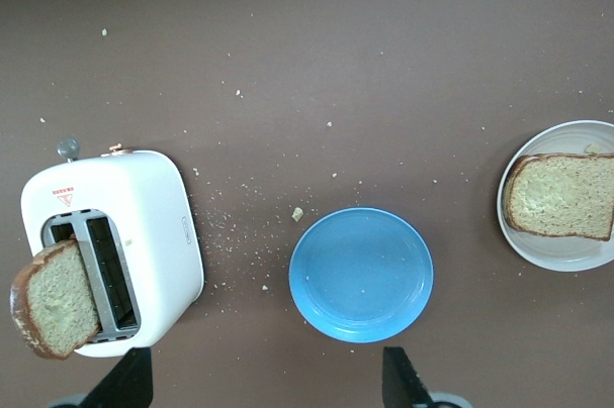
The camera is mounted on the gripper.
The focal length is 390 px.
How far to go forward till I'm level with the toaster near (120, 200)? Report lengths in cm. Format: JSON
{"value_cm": 24.6}
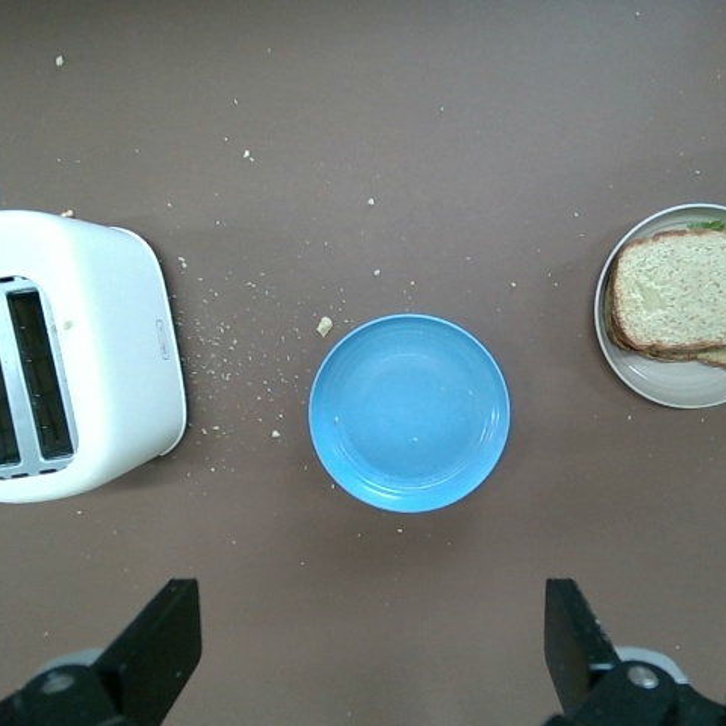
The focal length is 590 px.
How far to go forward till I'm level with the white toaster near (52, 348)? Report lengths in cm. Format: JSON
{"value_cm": 27.2}
